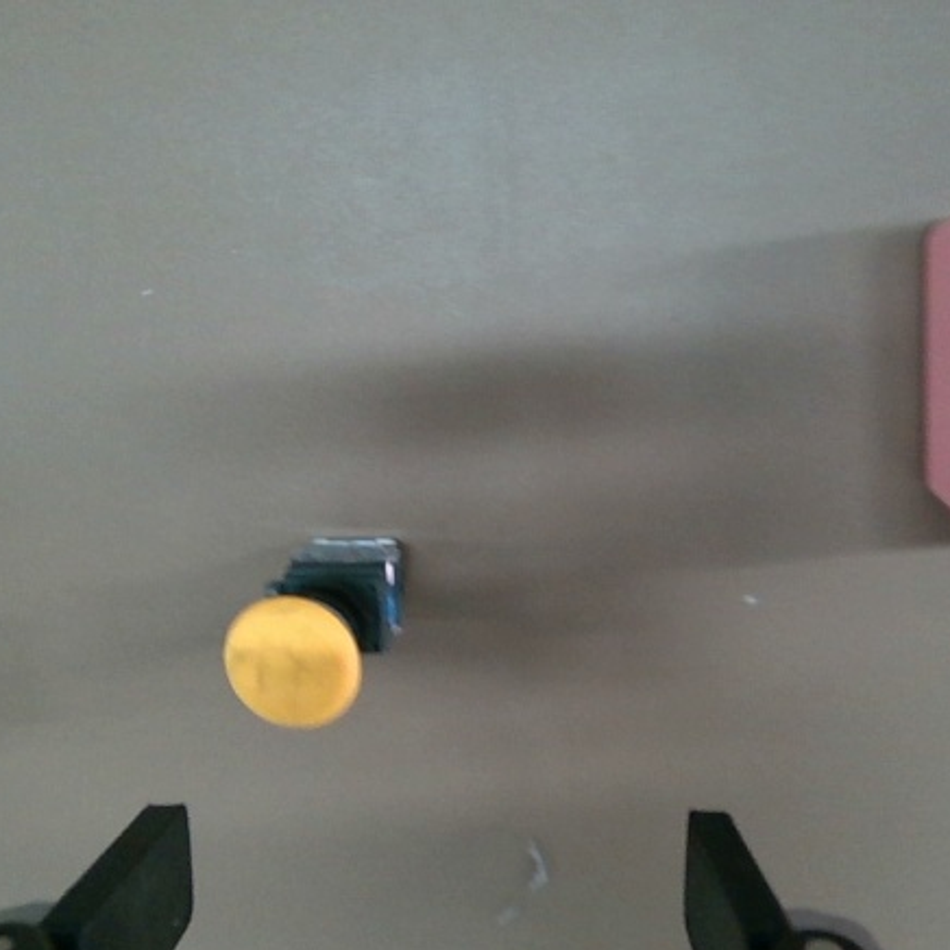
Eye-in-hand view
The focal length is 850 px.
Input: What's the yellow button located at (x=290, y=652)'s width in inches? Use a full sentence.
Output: Measured across, the yellow button located at (x=290, y=652) comes to 1.5 in.
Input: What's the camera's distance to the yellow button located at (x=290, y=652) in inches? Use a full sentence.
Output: By my estimate, the yellow button located at (x=290, y=652) is 9.2 in from the camera.
